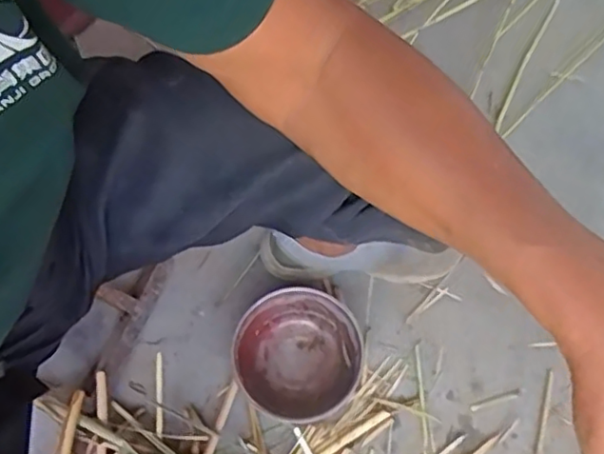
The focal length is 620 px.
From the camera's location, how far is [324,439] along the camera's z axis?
0.785 m

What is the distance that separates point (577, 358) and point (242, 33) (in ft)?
0.732

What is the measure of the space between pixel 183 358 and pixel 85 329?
142 millimetres

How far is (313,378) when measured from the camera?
0.814 metres

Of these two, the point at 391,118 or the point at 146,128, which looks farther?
the point at 146,128

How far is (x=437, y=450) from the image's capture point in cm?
78.3

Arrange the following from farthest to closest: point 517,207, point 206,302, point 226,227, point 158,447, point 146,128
point 206,302 → point 158,447 → point 226,227 → point 146,128 → point 517,207

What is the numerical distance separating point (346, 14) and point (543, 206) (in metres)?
0.149

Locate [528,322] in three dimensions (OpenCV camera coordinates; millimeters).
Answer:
(307, 129, 839)

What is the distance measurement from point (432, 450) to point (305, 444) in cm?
16.0

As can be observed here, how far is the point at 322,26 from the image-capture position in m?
0.342

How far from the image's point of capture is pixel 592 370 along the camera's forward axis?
0.286 m

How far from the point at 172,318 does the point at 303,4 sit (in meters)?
0.595

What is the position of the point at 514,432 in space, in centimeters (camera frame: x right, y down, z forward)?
(27.1, 26.3, 79.3)

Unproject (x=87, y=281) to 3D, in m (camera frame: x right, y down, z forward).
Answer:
(-0.185, 0.047, 0.533)

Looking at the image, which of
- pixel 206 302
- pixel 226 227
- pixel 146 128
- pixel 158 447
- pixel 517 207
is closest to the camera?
pixel 517 207

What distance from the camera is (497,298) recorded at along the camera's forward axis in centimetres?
85.5

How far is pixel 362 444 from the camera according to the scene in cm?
78.8

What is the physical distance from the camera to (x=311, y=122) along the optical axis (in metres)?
0.355

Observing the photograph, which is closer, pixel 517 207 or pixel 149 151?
pixel 517 207

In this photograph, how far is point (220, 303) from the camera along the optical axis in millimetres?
859

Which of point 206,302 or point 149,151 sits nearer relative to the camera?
point 149,151

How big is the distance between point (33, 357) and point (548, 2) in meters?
1.010
